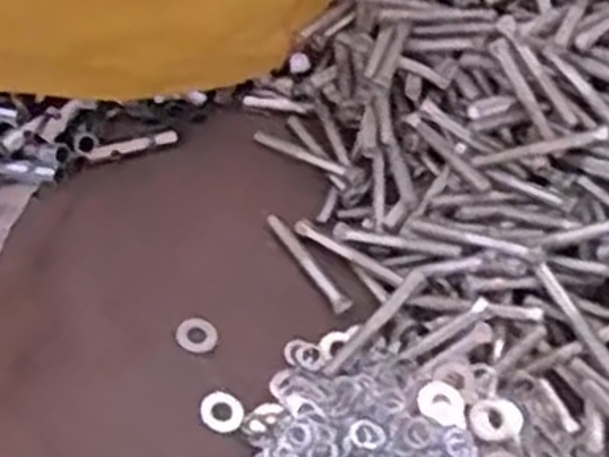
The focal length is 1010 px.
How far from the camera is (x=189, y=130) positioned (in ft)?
1.623

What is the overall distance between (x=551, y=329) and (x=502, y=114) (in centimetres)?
9.9

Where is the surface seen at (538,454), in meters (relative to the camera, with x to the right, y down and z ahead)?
(0.088, 0.086, 0.396)

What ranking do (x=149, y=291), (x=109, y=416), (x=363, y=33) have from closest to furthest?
1. (x=109, y=416)
2. (x=149, y=291)
3. (x=363, y=33)

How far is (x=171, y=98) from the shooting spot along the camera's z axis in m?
0.490

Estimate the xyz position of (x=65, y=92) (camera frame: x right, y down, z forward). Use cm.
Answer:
(-11.3, -6.4, 46.8)

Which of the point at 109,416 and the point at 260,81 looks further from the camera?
the point at 260,81

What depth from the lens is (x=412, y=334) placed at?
423mm

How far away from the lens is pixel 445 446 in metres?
0.386

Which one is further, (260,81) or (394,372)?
(260,81)

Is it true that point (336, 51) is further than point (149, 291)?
Yes

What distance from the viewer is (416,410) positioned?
39.0 cm

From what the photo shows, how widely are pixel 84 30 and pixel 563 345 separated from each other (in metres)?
0.244

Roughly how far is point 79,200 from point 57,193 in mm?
11

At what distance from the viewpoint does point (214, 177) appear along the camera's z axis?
1.546 ft

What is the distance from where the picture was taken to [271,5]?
457mm

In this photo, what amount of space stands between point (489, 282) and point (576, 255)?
0.038 metres

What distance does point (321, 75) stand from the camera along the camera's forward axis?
0.494 meters

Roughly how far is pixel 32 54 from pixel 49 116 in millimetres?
38

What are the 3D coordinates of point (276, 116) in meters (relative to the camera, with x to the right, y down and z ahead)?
(-0.014, -0.056, 0.502)

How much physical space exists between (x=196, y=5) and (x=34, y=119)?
3.96 inches

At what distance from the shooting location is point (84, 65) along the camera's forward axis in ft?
1.492

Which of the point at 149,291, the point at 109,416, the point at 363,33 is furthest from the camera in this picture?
the point at 363,33
